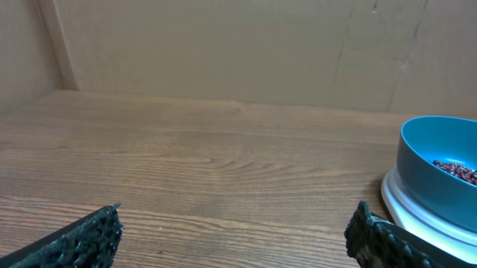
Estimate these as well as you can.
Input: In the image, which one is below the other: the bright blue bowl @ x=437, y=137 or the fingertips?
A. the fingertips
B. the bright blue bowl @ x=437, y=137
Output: A. the fingertips
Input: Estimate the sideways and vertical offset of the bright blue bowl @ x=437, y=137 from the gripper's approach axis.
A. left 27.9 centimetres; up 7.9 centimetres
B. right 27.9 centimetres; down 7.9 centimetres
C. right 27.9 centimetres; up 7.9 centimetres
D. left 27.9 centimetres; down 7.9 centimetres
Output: B. right 27.9 centimetres; down 7.9 centimetres
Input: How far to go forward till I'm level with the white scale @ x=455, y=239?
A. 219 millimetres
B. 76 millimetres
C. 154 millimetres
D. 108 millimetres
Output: D. 108 millimetres
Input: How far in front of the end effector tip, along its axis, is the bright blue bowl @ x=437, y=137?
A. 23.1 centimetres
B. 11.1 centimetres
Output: A. 23.1 centimetres
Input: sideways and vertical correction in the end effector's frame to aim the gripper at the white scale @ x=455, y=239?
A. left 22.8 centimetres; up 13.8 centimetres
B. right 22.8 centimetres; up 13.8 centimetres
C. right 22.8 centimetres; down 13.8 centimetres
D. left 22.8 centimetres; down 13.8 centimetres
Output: C. right 22.8 centimetres; down 13.8 centimetres
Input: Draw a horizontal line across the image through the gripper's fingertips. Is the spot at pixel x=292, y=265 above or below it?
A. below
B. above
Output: A. below
